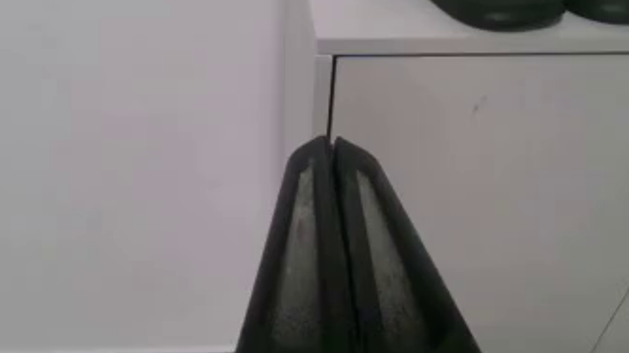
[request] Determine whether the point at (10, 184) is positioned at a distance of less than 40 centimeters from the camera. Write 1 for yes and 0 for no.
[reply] 0
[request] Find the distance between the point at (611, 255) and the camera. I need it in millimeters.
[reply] approx. 504 millimeters
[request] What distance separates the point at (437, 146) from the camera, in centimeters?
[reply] approx. 40.4 centimeters
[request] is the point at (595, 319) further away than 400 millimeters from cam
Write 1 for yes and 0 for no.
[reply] 1
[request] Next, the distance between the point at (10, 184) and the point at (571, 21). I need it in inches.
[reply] approx. 26.6 inches
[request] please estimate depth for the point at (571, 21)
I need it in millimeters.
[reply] approx. 379 millimeters
